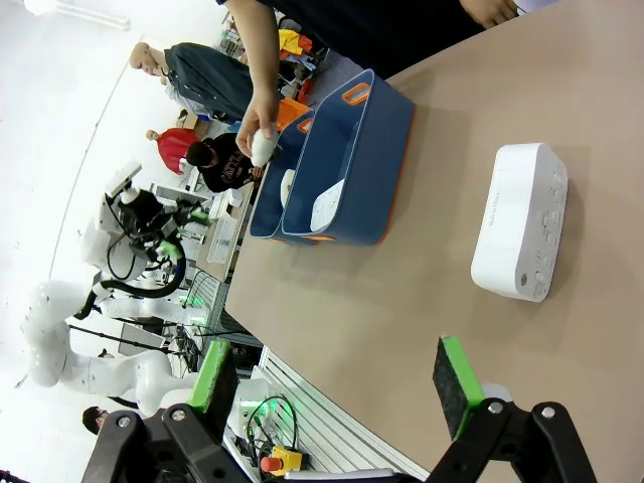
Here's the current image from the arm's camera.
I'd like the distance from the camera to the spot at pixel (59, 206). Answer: From where the picture was taken, the spot at pixel (59, 206) is about 145.6 in away.
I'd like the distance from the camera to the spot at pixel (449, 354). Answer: From where the picture was taken, the spot at pixel (449, 354) is about 4.7 in away.
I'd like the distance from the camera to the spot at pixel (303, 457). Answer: From where the picture was taken, the spot at pixel (303, 457) is about 31.5 in away.
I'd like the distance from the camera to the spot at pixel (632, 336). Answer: From where the picture was taken, the spot at pixel (632, 336) is about 8.1 in away.
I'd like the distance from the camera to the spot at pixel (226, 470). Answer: From where the picture was taken, the spot at pixel (226, 470) is about 2.8 in away.
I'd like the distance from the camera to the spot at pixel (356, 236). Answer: From where the picture was taken, the spot at pixel (356, 236) is about 20.8 in away.
